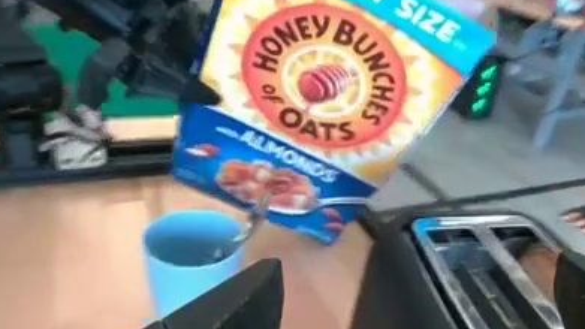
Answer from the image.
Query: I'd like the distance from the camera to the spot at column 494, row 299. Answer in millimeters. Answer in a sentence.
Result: From the viewpoint of this photo, the spot at column 494, row 299 is 249 mm away.
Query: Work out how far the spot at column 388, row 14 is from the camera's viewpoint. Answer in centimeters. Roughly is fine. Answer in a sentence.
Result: Measured from the camera, the spot at column 388, row 14 is 38 cm away.
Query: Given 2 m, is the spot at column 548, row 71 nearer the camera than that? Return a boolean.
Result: false
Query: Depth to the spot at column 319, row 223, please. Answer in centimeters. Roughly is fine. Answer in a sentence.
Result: The spot at column 319, row 223 appears at a camera distance of 51 cm.
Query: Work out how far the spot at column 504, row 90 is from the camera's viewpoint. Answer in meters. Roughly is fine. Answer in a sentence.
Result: The spot at column 504, row 90 sits 3.62 m from the camera.
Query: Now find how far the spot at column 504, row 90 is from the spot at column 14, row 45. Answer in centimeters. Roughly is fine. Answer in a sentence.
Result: Measured point to point, the spot at column 14, row 45 and the spot at column 504, row 90 are 363 cm apart.
